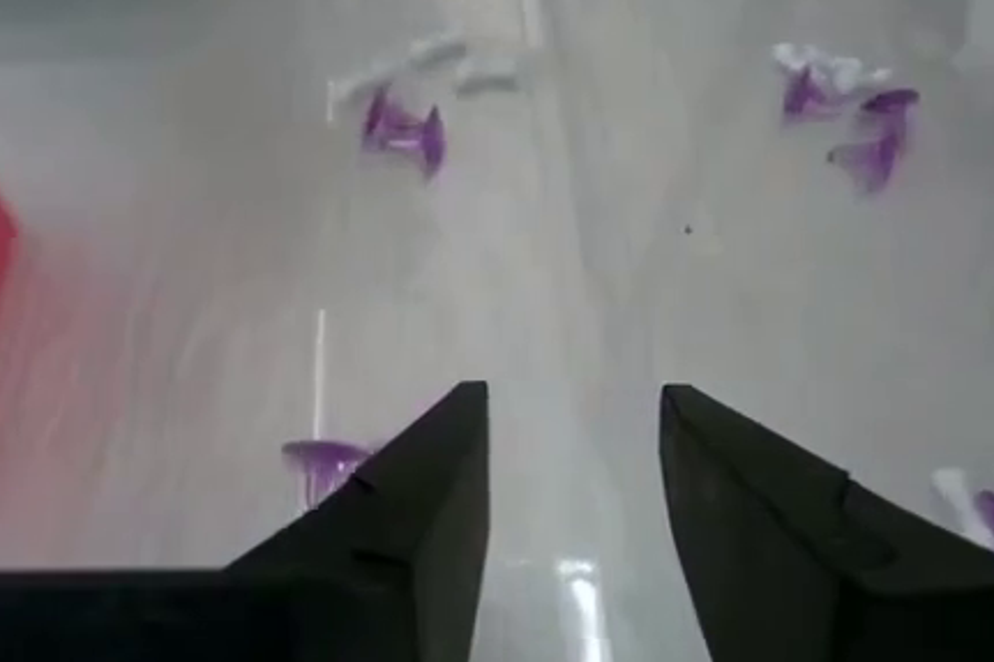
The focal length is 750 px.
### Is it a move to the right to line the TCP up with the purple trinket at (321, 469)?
no

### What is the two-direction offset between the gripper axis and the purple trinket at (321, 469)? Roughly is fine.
left: 6 cm, down: 7 cm

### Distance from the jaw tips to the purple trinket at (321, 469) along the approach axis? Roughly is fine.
8 cm

